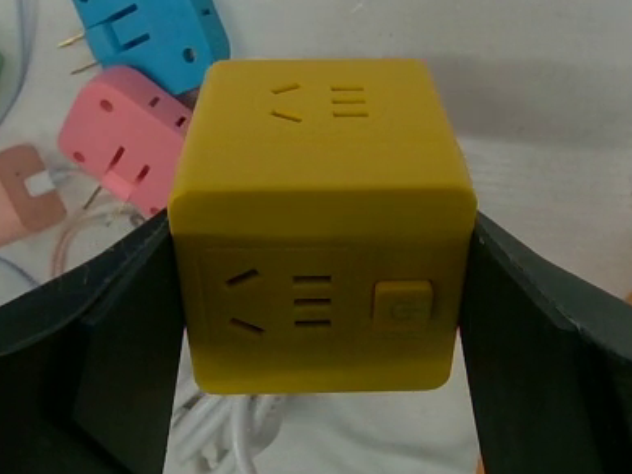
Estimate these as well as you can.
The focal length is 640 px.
Prompt: Estimate the yellow cube located at x=322, y=208's real width, not how big it looks in the image. Report lengths in cm.
Response: Maybe 5.5 cm.

Prompt: So how far away from us is the yellow cube located at x=322, y=208 in this picture (cm)?
Response: I'd say 11.6 cm.

